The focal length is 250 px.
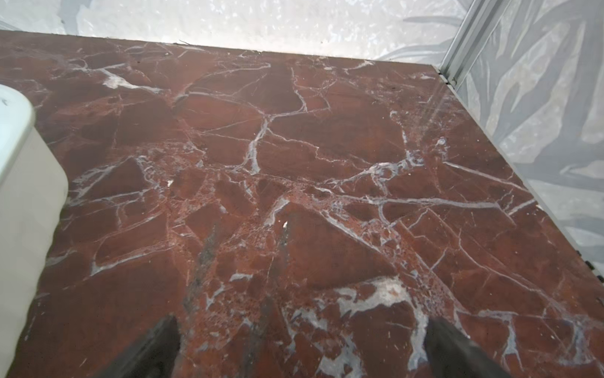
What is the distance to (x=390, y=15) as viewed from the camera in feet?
1.268

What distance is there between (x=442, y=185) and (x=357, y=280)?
5.23 inches

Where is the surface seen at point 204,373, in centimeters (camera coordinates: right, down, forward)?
(-5.2, 9.2, 13.6)

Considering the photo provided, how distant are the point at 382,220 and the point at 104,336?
197 mm

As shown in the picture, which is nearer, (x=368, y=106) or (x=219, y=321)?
(x=219, y=321)

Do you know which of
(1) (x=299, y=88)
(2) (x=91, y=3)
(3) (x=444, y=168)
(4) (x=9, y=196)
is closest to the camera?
(4) (x=9, y=196)

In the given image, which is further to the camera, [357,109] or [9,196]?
[357,109]

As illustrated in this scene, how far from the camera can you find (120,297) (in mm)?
150

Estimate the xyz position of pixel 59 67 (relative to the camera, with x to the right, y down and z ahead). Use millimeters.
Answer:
(-282, -133, 287)

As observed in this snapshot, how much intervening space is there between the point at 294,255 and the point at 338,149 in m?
0.119

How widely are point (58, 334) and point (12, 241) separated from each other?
0.052 meters

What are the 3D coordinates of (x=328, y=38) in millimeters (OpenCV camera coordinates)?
(43, -227, 402)

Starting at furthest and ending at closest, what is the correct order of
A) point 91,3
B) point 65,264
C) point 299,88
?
1. point 91,3
2. point 299,88
3. point 65,264

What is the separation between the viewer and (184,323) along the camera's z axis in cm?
14.8

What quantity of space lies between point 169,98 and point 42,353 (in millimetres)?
226

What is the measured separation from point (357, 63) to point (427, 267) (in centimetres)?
29.9

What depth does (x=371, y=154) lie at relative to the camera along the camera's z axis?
259 mm

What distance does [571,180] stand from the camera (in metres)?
0.282

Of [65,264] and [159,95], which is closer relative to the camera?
[65,264]

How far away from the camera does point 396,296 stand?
0.574 ft

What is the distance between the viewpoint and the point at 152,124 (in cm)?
24.7

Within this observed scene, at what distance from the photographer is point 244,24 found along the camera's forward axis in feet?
1.237

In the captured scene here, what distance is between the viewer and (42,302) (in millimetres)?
143
